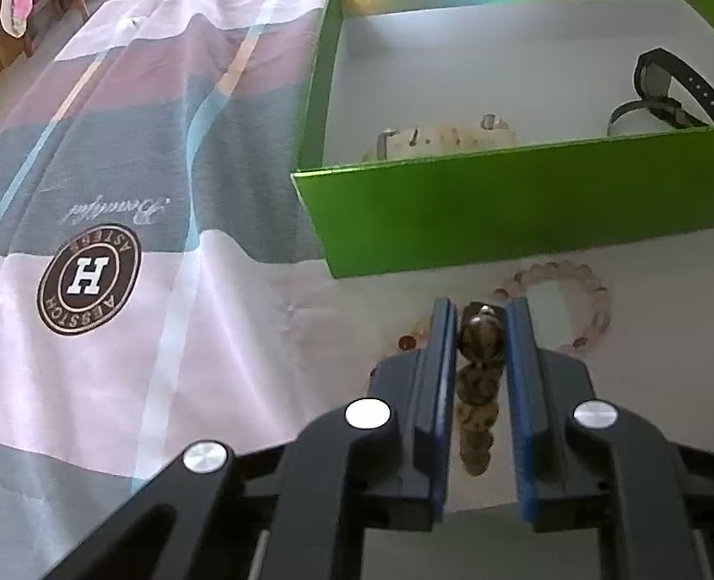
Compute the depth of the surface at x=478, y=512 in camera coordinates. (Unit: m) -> About 0.189 metres.
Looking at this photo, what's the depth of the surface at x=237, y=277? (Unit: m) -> Looks like 0.259 metres.
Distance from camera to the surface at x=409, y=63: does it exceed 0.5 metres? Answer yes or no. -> No
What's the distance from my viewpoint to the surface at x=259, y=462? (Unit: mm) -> Looks like 81 millimetres.
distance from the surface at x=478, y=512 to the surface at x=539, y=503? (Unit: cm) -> Roughly 13.5 centimetres in a straight line.
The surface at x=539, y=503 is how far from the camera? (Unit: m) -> Maybe 0.067 metres.
